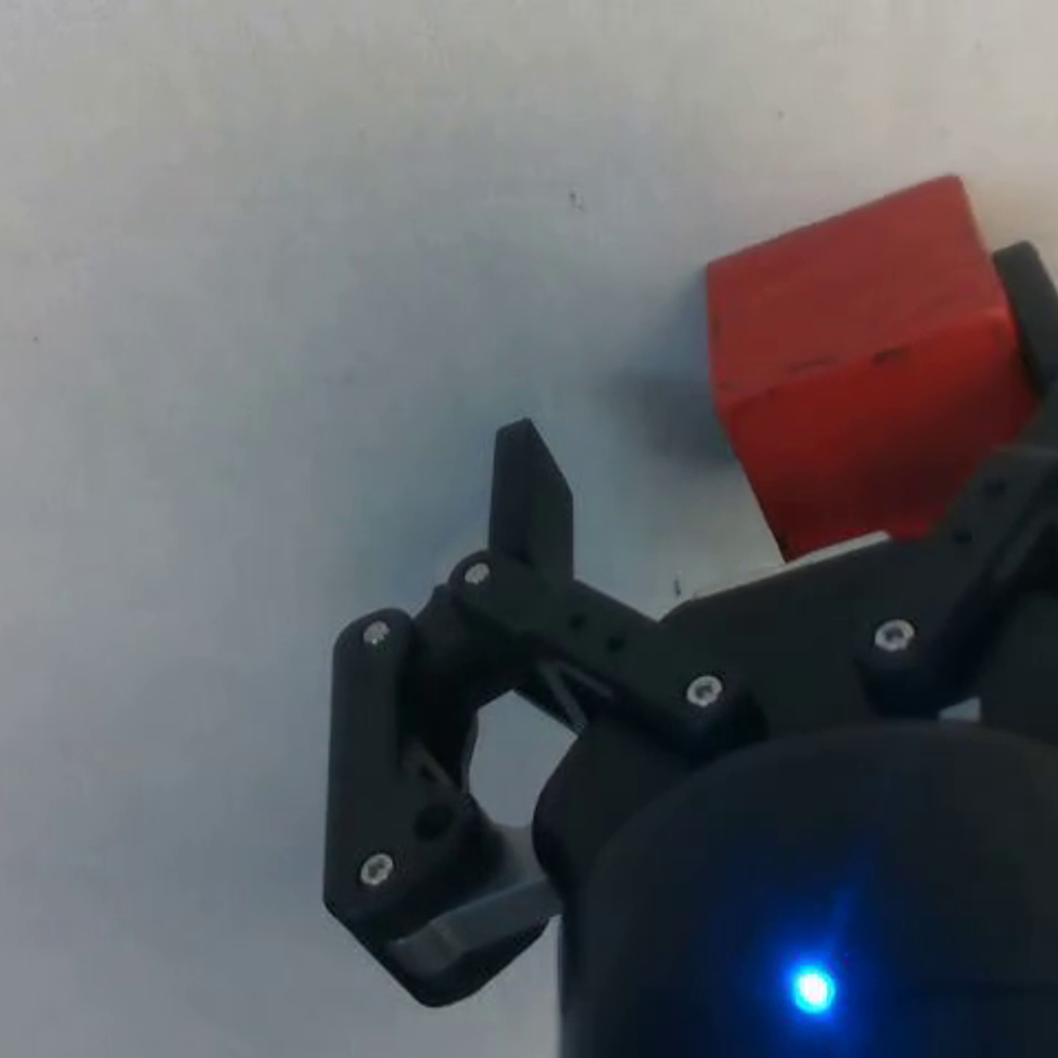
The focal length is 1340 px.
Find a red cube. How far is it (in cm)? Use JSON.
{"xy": [867, 360], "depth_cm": 21.0}
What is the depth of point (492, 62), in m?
0.235
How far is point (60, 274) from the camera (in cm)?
26.5
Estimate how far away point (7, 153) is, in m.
0.249
